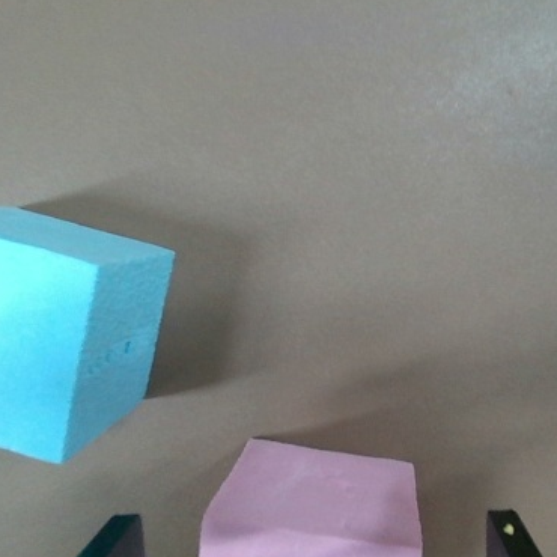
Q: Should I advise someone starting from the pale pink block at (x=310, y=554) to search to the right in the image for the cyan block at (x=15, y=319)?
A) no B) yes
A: A
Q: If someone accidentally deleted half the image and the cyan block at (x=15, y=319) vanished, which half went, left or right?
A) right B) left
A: B
